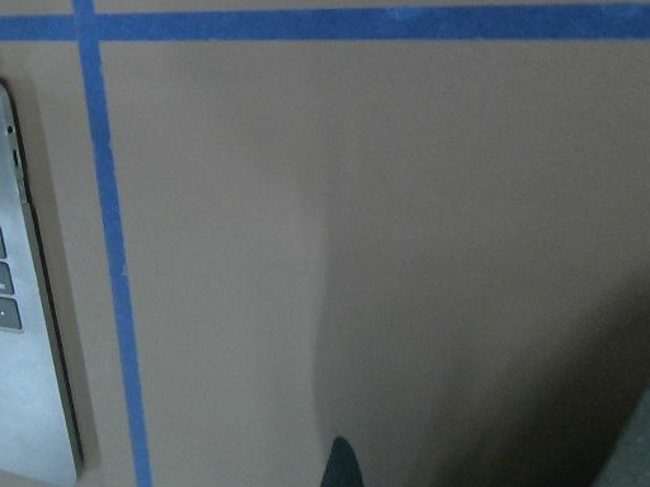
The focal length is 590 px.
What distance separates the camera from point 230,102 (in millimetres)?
219

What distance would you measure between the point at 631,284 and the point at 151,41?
7.54 inches

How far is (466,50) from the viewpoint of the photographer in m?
0.19

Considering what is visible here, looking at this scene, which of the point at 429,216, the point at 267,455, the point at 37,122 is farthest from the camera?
the point at 267,455

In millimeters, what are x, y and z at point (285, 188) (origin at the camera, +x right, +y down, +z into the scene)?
(-15, -21, 223)

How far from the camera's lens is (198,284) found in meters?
0.25

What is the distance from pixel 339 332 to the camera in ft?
0.78

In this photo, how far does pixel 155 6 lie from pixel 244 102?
1.90 inches

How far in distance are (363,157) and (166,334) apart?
12.6 cm

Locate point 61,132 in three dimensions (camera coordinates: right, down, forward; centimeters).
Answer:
(-11.3, -4.8, 24.8)

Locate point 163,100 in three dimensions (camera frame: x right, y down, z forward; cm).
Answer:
(-6.3, -5.6, 22.7)

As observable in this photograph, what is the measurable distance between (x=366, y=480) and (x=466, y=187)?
0.455 feet

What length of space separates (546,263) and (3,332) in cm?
25.3

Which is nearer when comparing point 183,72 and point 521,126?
point 521,126

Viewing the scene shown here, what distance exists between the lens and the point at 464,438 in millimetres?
235

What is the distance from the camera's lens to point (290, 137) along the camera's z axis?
0.22m

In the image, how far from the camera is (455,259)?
0.21 meters

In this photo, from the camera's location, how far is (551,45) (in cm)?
17.9

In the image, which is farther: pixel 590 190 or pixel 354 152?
pixel 354 152

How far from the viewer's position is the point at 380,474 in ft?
0.84

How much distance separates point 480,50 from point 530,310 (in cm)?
9.1

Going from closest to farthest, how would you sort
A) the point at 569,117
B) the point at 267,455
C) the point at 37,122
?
the point at 569,117 → the point at 37,122 → the point at 267,455

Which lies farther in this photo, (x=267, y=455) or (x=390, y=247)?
(x=267, y=455)
